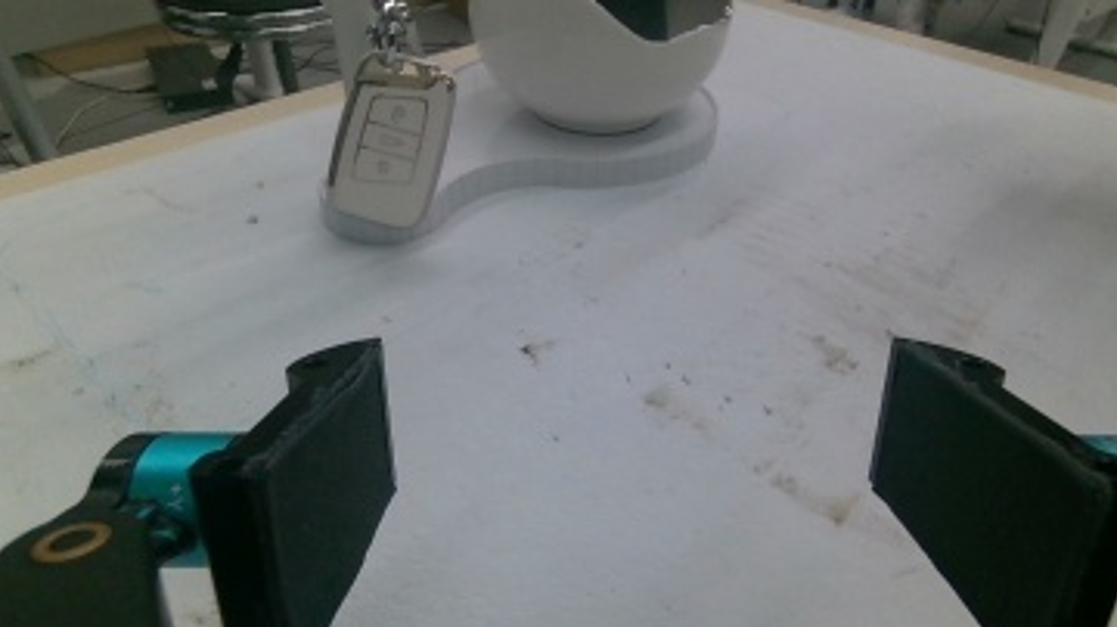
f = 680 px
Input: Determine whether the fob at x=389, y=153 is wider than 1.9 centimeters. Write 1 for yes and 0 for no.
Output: 1
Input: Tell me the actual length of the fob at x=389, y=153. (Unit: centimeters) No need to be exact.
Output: 7 centimeters
